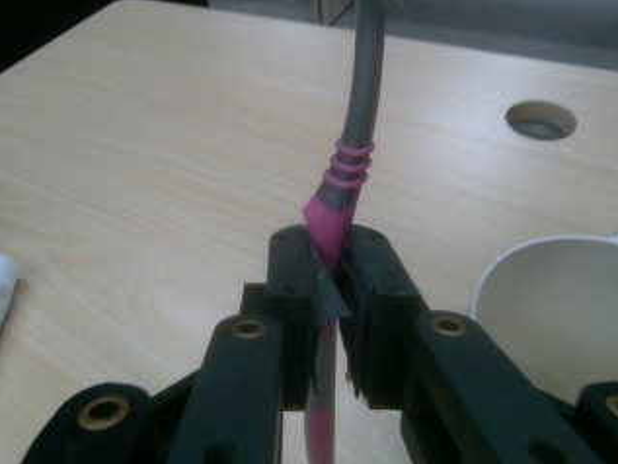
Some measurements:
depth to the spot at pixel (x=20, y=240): 0.304 m.
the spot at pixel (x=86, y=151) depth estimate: 0.362 m.
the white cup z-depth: 0.163 m.
